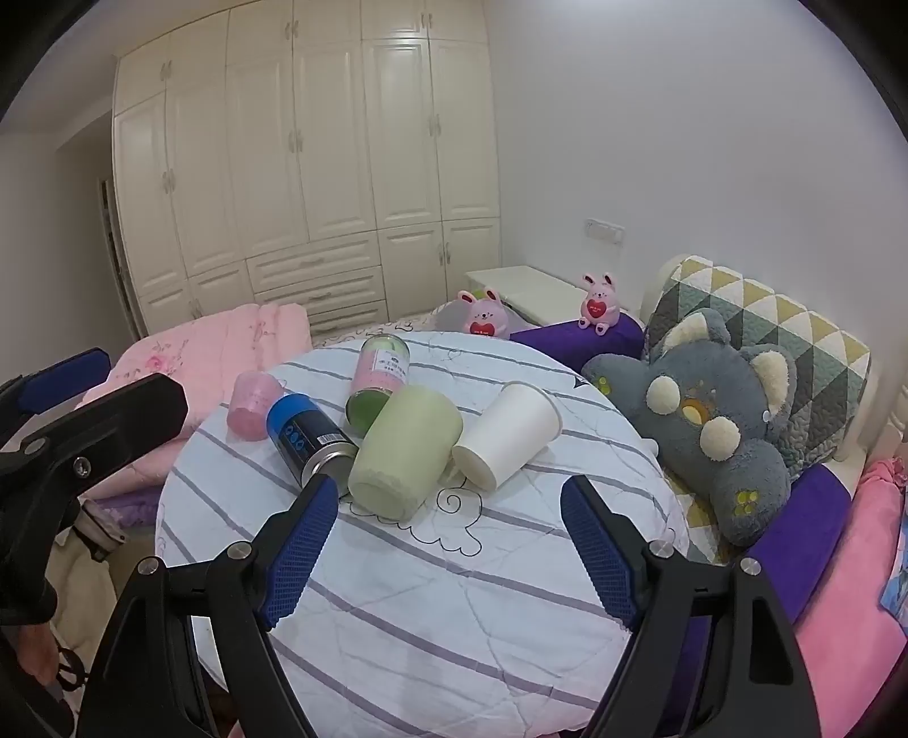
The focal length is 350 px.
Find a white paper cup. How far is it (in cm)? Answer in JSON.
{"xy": [507, 434], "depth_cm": 29.2}
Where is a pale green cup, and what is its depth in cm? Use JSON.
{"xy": [406, 454], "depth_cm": 27.0}
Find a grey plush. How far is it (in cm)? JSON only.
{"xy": [709, 409], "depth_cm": 59.5}
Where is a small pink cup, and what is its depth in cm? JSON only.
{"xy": [252, 406], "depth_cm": 35.8}
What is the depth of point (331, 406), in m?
0.429
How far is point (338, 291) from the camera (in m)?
1.970
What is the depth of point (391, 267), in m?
2.016
